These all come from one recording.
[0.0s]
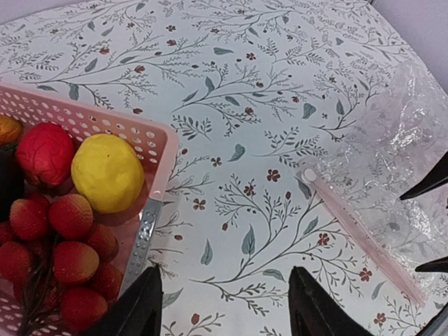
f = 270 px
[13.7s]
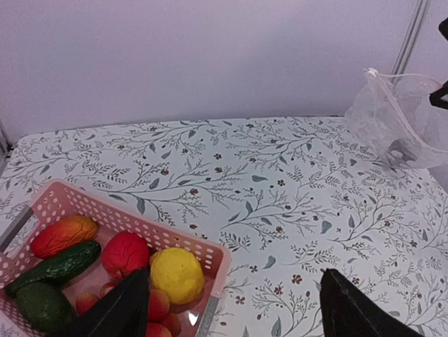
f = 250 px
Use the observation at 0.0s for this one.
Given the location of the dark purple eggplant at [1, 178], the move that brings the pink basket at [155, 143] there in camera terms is 12 cm left, 3 cm down and 7 cm back.
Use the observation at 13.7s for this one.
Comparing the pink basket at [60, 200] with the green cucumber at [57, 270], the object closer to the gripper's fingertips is the green cucumber.
